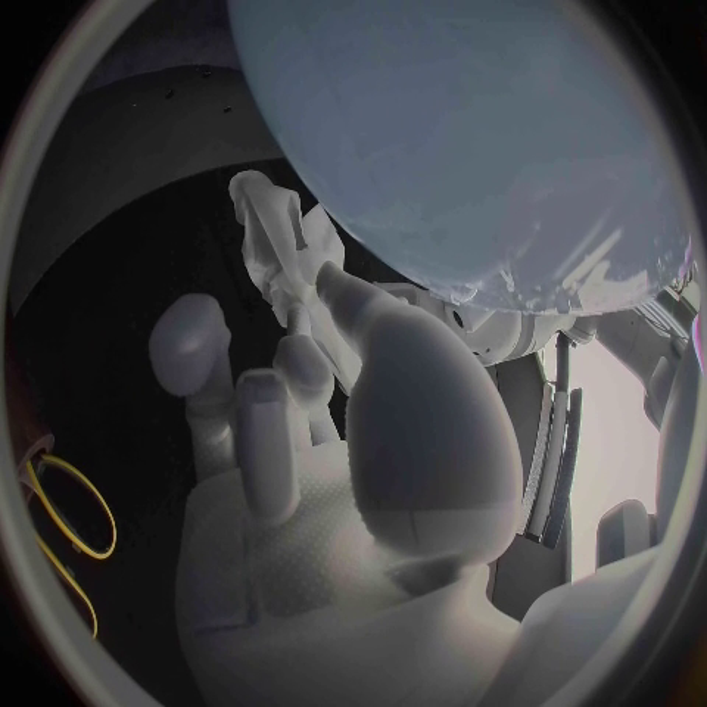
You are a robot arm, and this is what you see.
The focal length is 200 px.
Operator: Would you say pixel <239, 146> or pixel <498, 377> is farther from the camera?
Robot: pixel <498, 377>
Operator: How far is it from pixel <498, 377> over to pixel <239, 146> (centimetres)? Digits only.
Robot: 209.7
